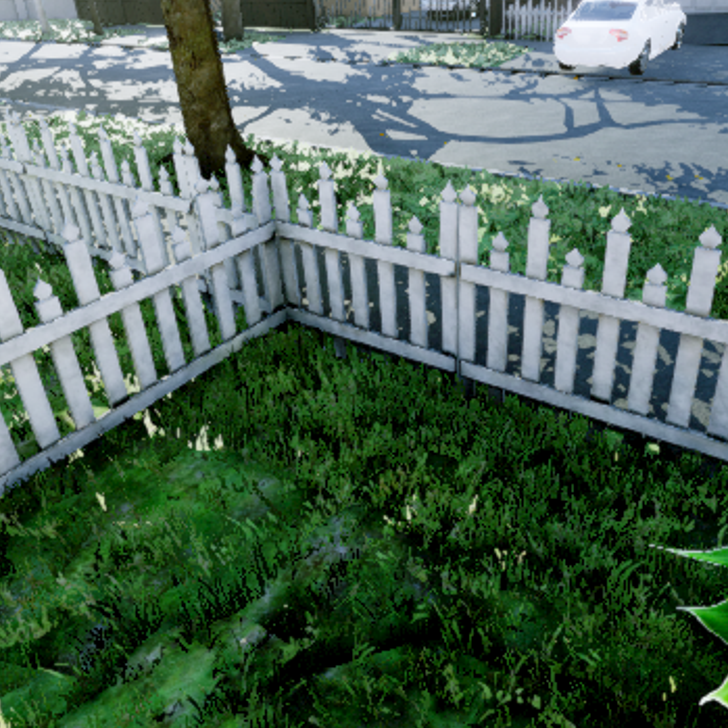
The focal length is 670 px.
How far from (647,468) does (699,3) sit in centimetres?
1803

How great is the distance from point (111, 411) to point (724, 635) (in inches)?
111

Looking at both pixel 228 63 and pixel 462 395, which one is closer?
pixel 462 395

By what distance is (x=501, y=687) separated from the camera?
90.4 inches

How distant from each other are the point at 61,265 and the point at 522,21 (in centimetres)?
1616

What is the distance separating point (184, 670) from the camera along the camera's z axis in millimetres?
2447

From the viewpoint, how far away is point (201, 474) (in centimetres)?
326

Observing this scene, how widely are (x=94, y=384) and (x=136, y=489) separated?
1074 millimetres

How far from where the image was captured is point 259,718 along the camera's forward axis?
7.48 ft

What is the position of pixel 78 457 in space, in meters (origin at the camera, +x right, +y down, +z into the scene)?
(-1.37, 0.43, 3.44)

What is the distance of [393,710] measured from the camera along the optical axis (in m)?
2.26

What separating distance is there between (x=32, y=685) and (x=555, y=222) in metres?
5.01

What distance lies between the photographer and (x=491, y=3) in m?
17.3

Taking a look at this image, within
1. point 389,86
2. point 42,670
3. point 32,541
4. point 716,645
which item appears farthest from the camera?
point 389,86

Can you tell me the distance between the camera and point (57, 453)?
10.9ft

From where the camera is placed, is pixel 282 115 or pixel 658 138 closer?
pixel 658 138

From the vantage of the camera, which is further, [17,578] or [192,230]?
[192,230]

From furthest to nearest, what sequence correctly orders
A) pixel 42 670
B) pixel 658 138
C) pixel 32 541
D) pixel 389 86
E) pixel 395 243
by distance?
pixel 389 86
pixel 658 138
pixel 395 243
pixel 32 541
pixel 42 670

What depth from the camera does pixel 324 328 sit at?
4.18 m

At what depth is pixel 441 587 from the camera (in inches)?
103

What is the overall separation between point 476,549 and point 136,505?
150 centimetres

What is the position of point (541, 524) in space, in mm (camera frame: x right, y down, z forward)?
(776, 678, 2907)

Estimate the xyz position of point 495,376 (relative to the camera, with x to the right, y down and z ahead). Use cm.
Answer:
(71, 5, 352)
